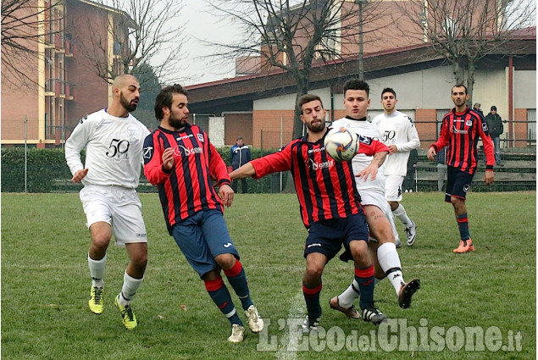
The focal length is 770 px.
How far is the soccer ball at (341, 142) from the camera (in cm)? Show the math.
Edges: (324, 144), (358, 144)
Physical span ≈ 27.4 cm
Apparent span = 358 − 324 = 34 px
Distance = focal length × physical span ÷ apparent span = 770 × 27.4 ÷ 34 = 620.5 cm
